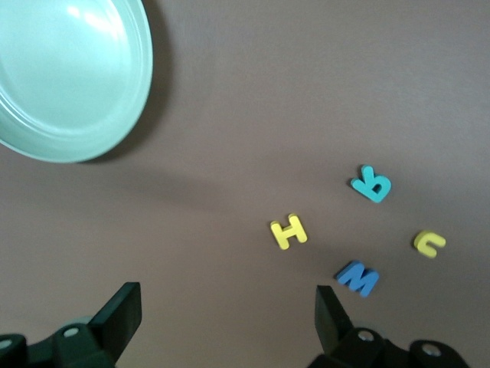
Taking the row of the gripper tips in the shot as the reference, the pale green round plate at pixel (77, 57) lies above it.
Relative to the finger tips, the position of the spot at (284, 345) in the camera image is lower.
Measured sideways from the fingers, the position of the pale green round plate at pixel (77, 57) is 14.7 centimeters left.
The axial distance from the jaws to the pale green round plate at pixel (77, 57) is 12.3 centimeters.
